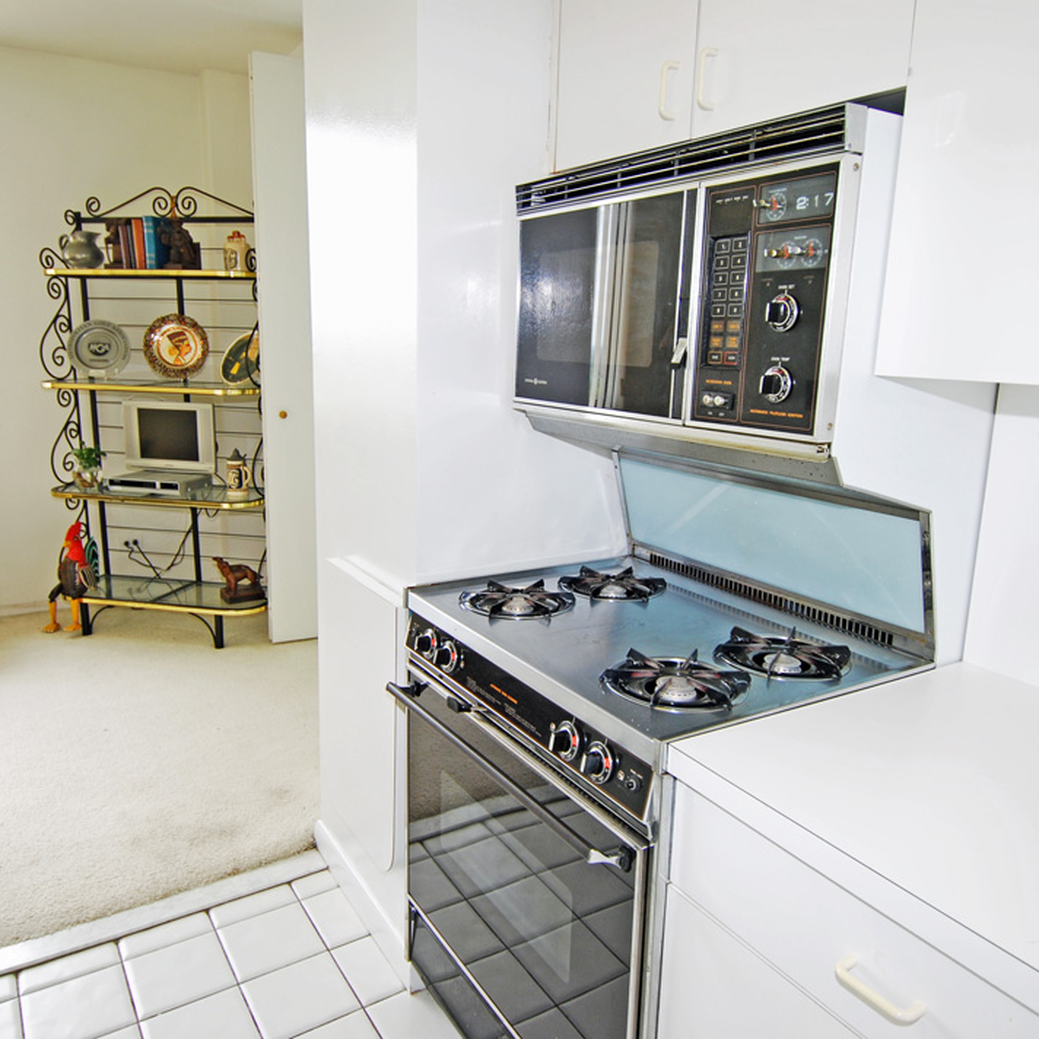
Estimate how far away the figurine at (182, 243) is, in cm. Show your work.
Edges: (179, 217), (179, 270)
Physical size ≈ 23.2 cm
Size in the image = 270 - 217 = 53 px
Focal length ≈ 820 px
Depth = focal length * physical size / size in the image = 820 * 23.2 / 53 = 358.9 cm
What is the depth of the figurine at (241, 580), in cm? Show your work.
Edges: (212, 557), (265, 598)
Physical size ≈ 32.4 cm
Size in the image = sqrt((265 - 212)^2 + (598 - 557)^2) = 67 px
Depth = focal length * physical size / size in the image = 820 * 32.4 / 67 = 396.5 cm
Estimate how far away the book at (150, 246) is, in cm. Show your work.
Edges: (149, 216), (153, 269)
Physical size ≈ 26.4 cm
Size in the image = sqrt((153 - 149)^2 + (269 - 216)^2) = 53 px
Depth = focal length * physical size / size in the image = 820 * 26.4 / 53 = 408.5 cm
